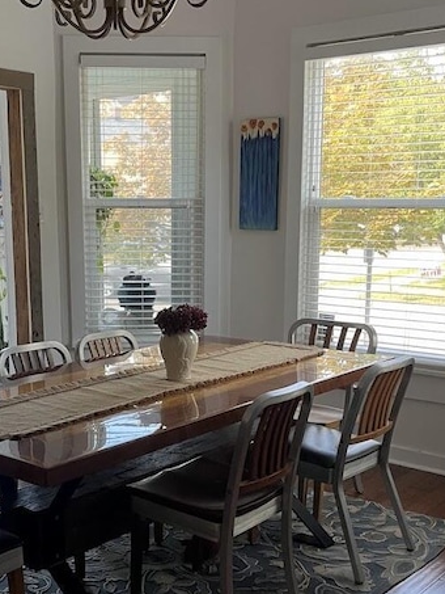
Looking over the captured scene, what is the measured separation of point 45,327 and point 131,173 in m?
1.06

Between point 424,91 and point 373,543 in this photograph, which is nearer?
point 373,543

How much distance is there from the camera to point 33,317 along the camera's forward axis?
4899 millimetres

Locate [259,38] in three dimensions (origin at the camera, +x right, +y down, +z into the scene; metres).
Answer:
(0.21, -1.48, 5.01)

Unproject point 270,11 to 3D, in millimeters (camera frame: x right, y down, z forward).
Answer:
(262, -1616, 4963)

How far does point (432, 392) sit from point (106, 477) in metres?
2.14

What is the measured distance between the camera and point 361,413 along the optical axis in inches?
124

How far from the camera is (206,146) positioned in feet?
16.7

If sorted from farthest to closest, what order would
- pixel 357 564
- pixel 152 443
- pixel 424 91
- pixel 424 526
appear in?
pixel 424 91 → pixel 424 526 → pixel 357 564 → pixel 152 443

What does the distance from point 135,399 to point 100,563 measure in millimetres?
900

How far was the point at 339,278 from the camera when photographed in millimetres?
4872

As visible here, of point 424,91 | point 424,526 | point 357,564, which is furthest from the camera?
point 424,91

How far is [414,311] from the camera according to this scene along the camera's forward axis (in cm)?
460

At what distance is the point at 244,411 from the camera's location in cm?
274

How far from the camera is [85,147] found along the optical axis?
504 cm

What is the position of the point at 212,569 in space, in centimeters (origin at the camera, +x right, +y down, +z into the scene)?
(-4, 106, 321)

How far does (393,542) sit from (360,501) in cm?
51

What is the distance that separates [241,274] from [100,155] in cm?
112

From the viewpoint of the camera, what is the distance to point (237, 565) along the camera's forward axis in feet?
10.7

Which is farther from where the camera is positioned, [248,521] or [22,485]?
[22,485]

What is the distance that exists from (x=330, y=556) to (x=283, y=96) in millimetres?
2701

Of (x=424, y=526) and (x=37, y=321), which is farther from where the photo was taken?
(x=37, y=321)

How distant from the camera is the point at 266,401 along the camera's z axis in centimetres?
253
